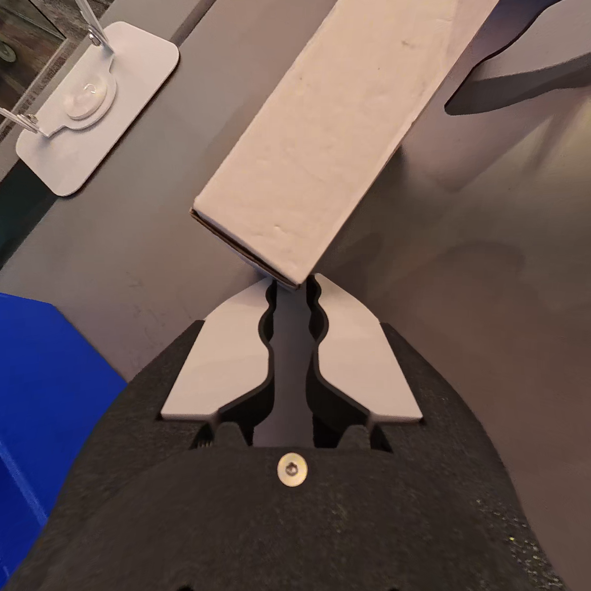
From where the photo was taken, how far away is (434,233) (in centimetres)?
18.3

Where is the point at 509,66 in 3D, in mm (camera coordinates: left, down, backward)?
(-88, -94, -101)

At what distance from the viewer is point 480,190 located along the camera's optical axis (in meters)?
0.180

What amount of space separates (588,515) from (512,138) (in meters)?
0.238

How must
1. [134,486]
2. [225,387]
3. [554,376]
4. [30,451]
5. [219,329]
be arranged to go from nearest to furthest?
[134,486] < [225,387] < [219,329] < [30,451] < [554,376]

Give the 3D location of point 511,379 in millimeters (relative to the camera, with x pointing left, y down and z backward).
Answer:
(-134, 52, -154)

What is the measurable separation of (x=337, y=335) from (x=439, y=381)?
0.109 ft

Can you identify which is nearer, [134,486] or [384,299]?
[134,486]

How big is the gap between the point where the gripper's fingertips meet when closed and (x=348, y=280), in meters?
0.063

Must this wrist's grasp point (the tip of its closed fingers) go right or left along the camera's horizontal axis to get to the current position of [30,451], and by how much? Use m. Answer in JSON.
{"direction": "left", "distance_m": 0.126}

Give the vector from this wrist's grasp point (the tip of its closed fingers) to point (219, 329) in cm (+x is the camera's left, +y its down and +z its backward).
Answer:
(2.6, 2.1, 5.4)

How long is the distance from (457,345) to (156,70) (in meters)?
0.422

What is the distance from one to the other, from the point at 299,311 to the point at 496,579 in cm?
16.4

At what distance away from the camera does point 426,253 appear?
18.1 cm

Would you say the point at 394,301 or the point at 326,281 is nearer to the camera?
the point at 326,281

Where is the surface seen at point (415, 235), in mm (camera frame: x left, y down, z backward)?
(-90, -45, -186)

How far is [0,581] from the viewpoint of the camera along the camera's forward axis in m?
0.208

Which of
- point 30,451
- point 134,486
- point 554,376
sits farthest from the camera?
point 554,376

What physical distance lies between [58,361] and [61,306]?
0.351 ft

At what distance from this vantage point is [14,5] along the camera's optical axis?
6.639 ft

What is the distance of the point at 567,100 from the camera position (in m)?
0.177

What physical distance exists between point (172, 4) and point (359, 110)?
16.30 inches

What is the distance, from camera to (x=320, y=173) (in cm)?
9.4

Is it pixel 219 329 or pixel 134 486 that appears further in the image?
pixel 219 329

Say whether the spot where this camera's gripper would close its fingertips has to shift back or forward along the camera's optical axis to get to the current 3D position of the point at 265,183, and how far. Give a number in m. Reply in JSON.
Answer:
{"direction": "back", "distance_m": 0.052}

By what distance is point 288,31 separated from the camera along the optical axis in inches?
10.13

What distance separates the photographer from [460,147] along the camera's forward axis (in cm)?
19.0
